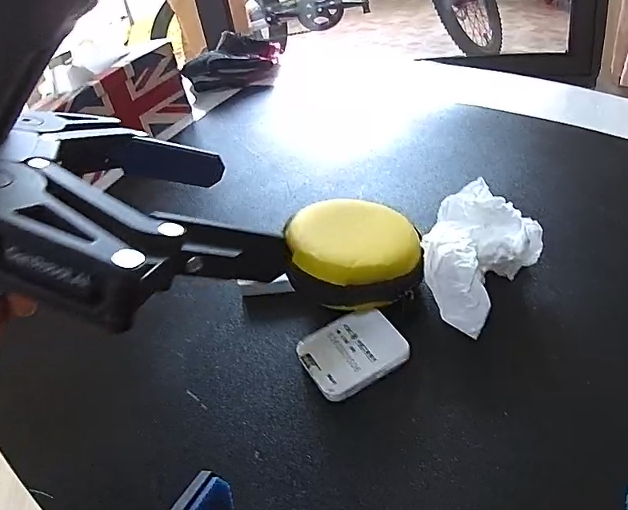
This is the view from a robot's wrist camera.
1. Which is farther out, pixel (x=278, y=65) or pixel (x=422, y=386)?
Pixel (x=278, y=65).
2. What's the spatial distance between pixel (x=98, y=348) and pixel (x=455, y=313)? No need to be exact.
22 centimetres.
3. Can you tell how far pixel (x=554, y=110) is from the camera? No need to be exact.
39 centimetres.
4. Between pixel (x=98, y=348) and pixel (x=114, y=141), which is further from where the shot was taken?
Pixel (x=98, y=348).
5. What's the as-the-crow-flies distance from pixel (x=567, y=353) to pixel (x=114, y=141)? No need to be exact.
24 centimetres.
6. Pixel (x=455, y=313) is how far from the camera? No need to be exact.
22 centimetres.
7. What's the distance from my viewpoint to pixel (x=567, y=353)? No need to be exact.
21 centimetres.
